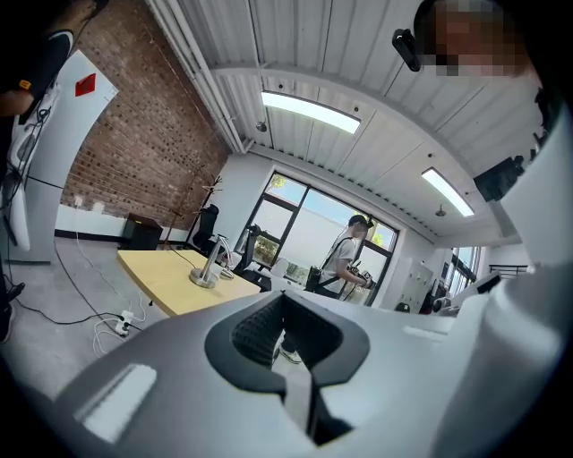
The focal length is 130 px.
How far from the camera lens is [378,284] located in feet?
9.25

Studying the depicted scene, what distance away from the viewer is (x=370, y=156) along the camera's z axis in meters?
1.88

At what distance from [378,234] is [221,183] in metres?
4.12

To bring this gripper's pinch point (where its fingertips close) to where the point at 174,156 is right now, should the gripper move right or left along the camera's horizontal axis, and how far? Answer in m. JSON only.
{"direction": "left", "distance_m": 1.790}

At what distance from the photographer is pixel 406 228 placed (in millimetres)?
2748

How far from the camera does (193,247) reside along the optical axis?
2783mm

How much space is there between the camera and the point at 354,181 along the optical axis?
2.75m

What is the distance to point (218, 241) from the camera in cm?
64.8

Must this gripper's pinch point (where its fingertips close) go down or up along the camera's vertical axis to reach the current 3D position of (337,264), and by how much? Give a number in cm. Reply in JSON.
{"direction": "down", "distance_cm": 32.4}

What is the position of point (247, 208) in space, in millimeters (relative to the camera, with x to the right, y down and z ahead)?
(-792, -367, 2923)

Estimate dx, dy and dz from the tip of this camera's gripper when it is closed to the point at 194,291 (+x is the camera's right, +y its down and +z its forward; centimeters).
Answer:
(-40.3, 24.2, 39.5)

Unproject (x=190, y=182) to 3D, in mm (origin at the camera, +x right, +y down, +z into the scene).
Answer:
(-1841, -861, 2299)

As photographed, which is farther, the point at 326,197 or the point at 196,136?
the point at 326,197

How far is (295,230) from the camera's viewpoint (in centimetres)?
311.4

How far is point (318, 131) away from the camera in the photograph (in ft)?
6.46

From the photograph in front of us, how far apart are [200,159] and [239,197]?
1.15 metres

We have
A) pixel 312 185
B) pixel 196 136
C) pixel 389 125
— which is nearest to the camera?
pixel 389 125

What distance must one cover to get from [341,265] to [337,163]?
2174 millimetres

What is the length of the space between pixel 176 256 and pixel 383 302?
3.73 meters

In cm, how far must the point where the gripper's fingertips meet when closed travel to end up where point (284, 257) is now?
299.4

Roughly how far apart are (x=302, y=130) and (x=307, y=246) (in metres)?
2.39

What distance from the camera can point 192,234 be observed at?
2776mm

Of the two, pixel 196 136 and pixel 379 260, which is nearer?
pixel 196 136

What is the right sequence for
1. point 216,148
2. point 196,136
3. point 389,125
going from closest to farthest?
point 389,125, point 196,136, point 216,148

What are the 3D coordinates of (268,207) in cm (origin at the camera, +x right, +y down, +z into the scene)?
(-36.7, -42.3, 323.5)

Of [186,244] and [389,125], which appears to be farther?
[186,244]

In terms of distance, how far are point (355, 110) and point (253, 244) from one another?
7.763 ft
